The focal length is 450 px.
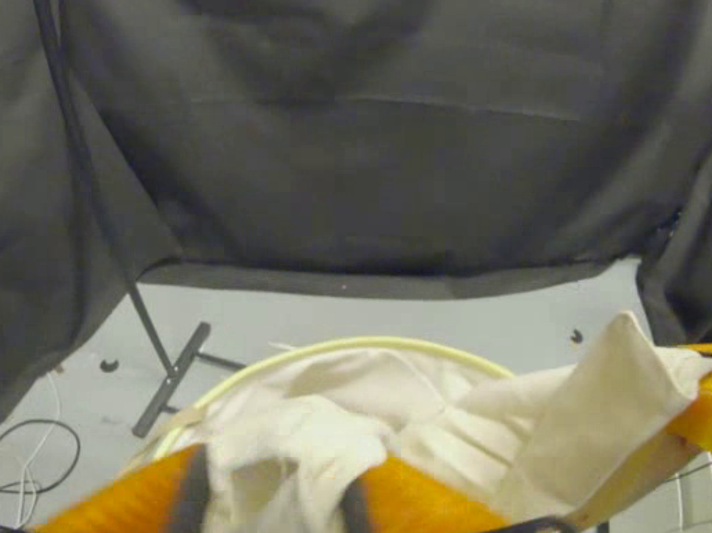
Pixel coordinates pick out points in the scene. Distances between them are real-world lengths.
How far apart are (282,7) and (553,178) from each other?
84.1 cm

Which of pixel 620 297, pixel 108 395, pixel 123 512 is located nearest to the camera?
pixel 123 512

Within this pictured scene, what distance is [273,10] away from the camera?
2.446ft

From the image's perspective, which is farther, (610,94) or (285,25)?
(610,94)

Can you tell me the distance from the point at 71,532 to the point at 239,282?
46.56 inches

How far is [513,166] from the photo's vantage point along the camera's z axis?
1.071 m

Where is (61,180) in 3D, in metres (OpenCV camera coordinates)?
(-0.643, -0.211, 0.800)

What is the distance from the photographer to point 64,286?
893mm

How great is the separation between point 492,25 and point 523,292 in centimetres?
87.4

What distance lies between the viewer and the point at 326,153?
1.008 m

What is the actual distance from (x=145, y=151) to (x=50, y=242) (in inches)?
13.58

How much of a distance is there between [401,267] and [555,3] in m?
0.919

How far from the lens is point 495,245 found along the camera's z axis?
1274 mm

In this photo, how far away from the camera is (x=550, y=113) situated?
0.965m

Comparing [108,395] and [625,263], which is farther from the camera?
[625,263]

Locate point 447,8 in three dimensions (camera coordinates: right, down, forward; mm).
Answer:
(223, -599, 773)

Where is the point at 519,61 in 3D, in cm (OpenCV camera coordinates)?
(39.8, -51.0, 86.5)

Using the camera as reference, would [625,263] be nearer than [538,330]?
No

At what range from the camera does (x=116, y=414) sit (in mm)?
902

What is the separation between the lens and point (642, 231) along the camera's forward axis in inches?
52.84

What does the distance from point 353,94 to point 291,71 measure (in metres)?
0.148

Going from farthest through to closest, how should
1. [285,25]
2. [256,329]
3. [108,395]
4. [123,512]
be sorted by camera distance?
1. [256,329]
2. [108,395]
3. [285,25]
4. [123,512]

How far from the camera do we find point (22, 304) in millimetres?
786
